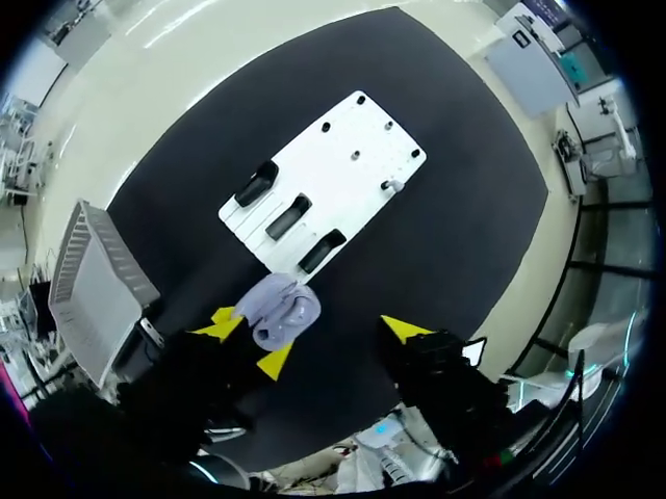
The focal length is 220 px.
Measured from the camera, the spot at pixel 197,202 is 11.1 inches away.
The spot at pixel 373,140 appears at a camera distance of 11.8 inches.
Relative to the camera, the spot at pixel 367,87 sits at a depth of 11.9 inches.
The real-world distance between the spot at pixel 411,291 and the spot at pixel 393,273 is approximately 1.7 inches.
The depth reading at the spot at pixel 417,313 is 12.4 inches.
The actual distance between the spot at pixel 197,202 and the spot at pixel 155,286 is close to 6.1 inches.
